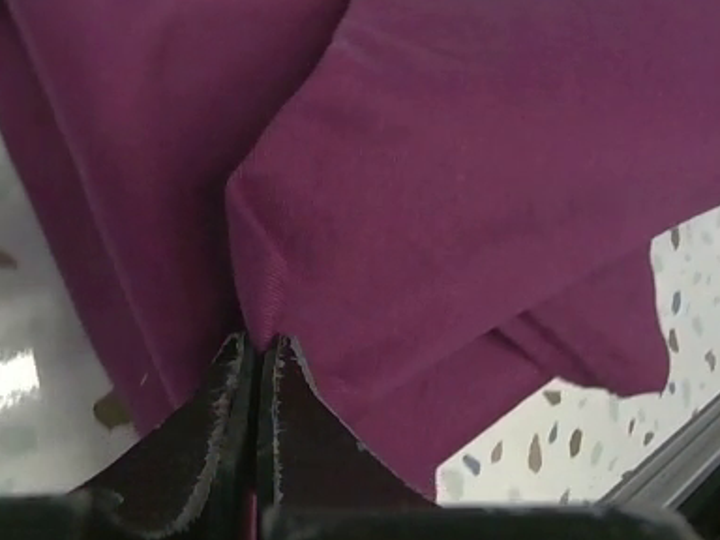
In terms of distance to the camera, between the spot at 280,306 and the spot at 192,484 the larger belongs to the spot at 280,306.
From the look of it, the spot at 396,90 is 19 cm from the camera.
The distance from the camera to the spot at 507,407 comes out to 32 cm.
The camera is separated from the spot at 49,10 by 17 cm.
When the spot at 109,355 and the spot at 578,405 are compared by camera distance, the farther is the spot at 578,405.
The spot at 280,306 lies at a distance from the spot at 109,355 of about 9 cm.
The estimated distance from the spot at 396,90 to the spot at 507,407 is 17 cm.
